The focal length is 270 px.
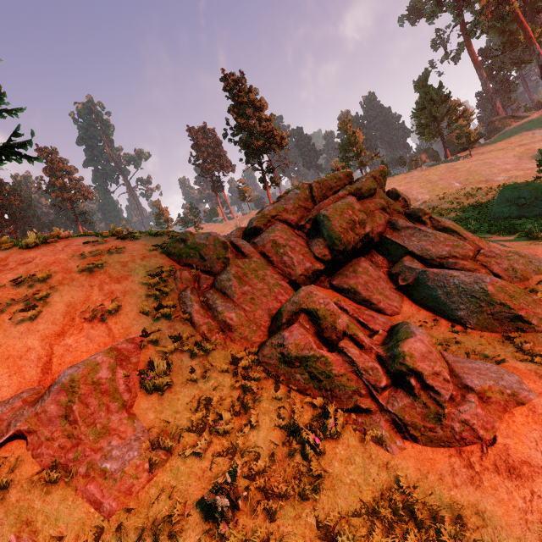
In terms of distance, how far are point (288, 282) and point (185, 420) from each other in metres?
4.53

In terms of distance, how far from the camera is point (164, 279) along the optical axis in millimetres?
7414

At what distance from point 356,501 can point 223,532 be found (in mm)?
2072

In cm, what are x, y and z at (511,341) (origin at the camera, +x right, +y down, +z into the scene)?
(591, 174, 668)

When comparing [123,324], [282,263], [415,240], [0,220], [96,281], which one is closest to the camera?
[123,324]

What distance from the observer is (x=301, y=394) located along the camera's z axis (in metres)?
5.68

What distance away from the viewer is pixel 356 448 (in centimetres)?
491

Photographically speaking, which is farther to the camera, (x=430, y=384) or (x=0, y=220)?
(x=0, y=220)

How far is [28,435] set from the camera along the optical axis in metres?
4.50

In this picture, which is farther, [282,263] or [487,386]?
[282,263]

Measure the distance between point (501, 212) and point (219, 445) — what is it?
90.7ft

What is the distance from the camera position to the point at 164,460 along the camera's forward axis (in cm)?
459

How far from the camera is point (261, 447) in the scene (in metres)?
4.81

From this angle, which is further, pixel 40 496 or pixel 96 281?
pixel 96 281

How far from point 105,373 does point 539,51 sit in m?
69.6

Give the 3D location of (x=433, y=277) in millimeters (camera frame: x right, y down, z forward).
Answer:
(4844, 190, 8094)

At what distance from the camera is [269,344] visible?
20.1ft

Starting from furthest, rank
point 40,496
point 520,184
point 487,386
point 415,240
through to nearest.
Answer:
point 520,184 > point 415,240 > point 487,386 > point 40,496

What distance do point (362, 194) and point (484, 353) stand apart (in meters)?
6.38

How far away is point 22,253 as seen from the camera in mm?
7758

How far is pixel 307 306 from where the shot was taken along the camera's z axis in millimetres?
6270

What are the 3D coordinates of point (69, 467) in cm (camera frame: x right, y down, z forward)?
(-321, 313, 431)

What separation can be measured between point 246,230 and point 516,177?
3585 cm
